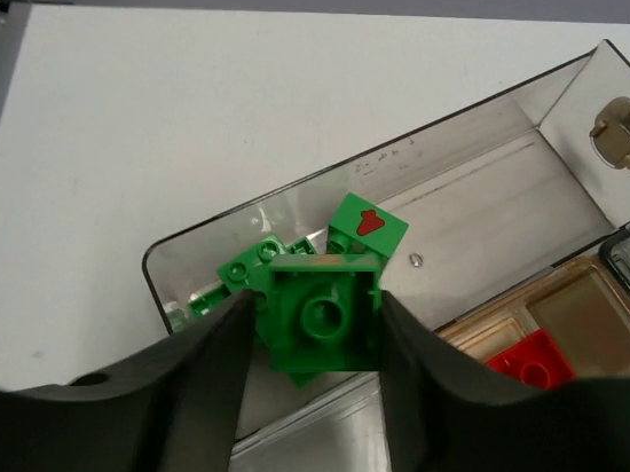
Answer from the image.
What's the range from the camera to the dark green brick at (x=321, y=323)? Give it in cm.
13.7 cm.
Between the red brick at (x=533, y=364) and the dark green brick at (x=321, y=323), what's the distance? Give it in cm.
10.9 cm.
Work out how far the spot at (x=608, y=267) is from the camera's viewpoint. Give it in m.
0.158 m.
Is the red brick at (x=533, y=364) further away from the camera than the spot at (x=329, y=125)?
No.
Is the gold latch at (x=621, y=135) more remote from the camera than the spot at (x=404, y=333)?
Yes.
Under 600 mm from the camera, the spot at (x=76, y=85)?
Yes.
